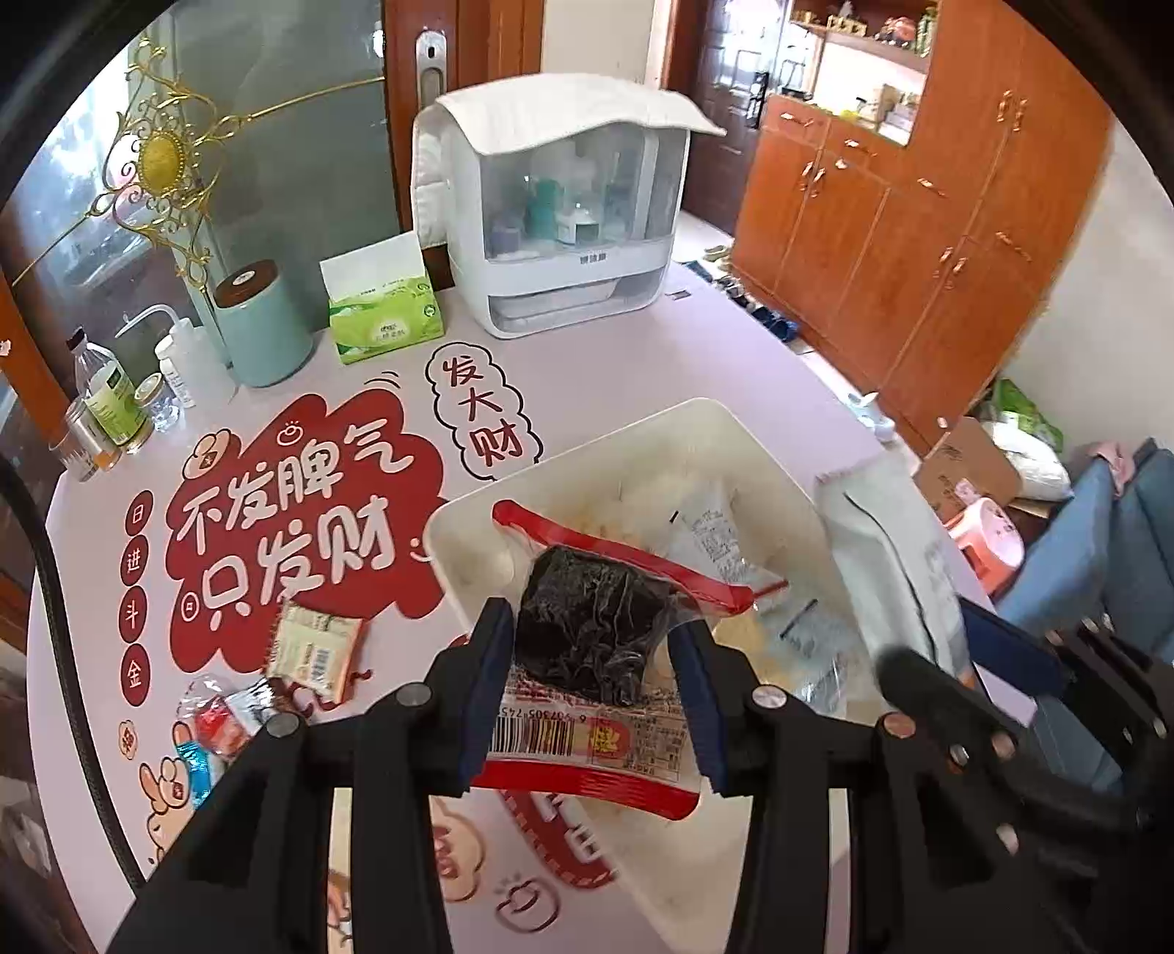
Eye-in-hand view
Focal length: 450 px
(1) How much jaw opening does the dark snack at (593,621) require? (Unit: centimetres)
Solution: Something like 3.5 centimetres.
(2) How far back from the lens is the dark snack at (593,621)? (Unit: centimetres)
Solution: It's about 11.0 centimetres away.
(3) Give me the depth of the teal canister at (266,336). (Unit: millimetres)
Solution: Roughly 400 millimetres from the viewpoint.
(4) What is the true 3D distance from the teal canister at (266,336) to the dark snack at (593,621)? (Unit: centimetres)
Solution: 51.5 centimetres
